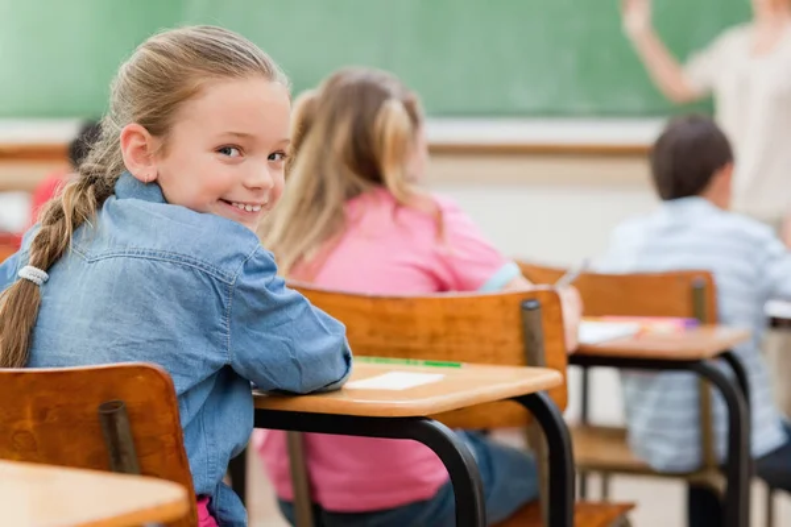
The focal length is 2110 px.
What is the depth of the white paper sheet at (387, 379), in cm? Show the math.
Edge pixels: (348, 381), (438, 381)
Actual size across the line of sight ≈ 11.0 cm
Size in pixels = 438 - 348 = 90 px
Distance from the camera = focal length * actual size / size in pixels = 2110 * 11.0 / 90 = 257.9 cm
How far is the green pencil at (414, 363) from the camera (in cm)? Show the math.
Edge pixels: (353, 359), (461, 365)
Actual size across the line of sight ≈ 15.3 cm
Size in pixels = sqrt((461 - 353)^2 + (365 - 359)^2) = 108 px
Distance from the camera = focal length * actual size / size in pixels = 2110 * 15.3 / 108 = 298.9 cm
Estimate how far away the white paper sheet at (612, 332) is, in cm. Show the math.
Edge pixels: (578, 330), (639, 330)
Actual size across the line of sight ≈ 10.8 cm
Size in pixels = 639 - 578 = 61 px
Distance from the camera = focal length * actual size / size in pixels = 2110 * 10.8 / 61 = 373.6 cm
